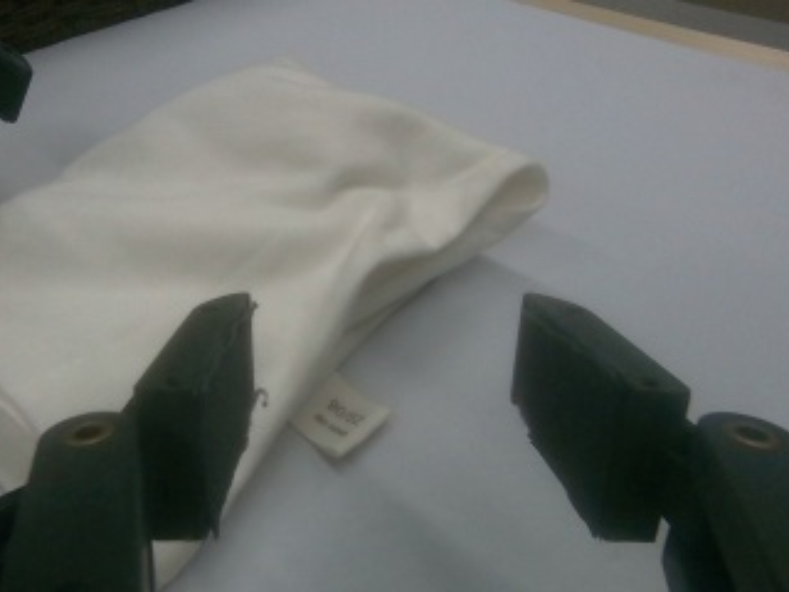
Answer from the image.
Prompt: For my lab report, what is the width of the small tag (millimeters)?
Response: 21 millimetres.

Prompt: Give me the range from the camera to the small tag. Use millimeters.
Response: 162 millimetres.

